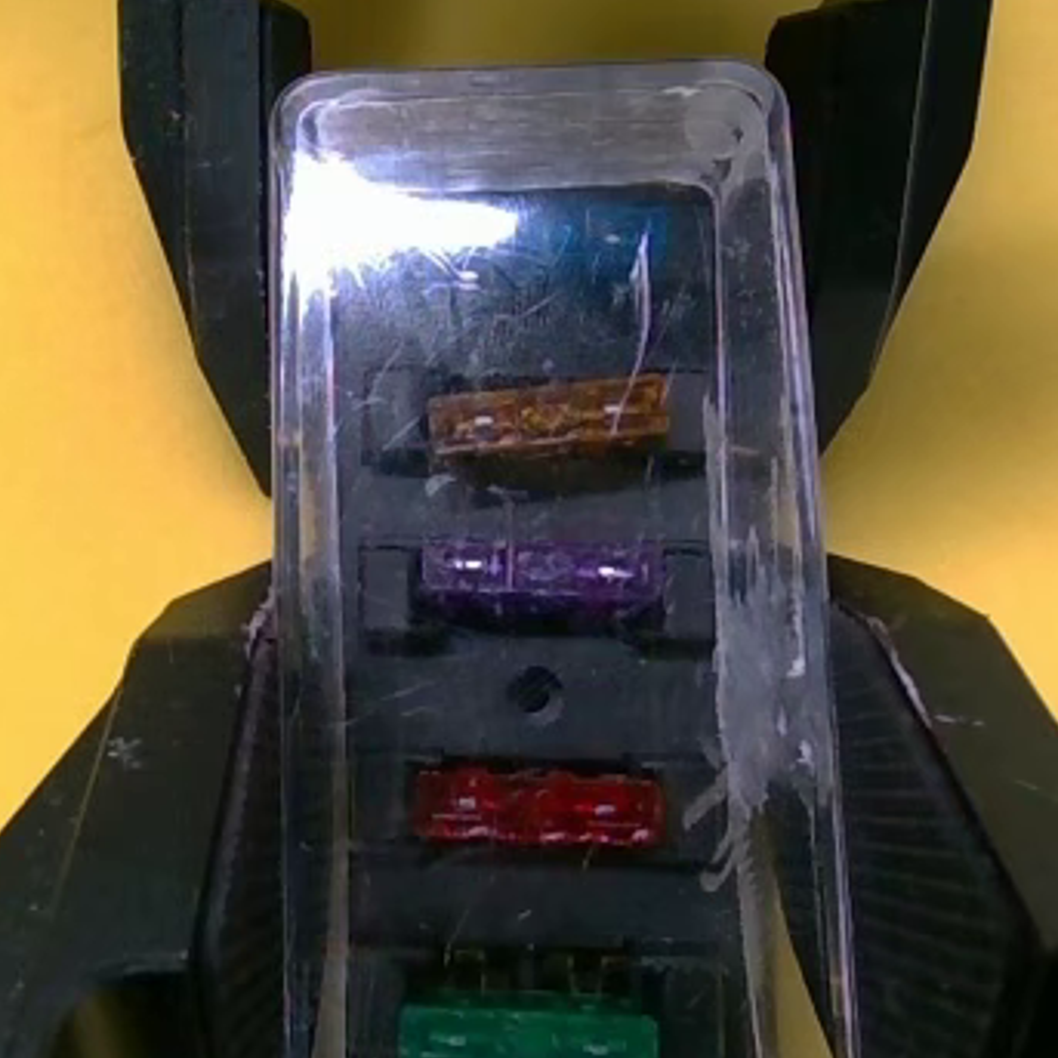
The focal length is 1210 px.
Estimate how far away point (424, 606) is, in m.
0.09
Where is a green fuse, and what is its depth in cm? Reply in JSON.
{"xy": [464, 1037], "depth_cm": 8.0}
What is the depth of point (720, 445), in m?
0.09
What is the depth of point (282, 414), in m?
0.09
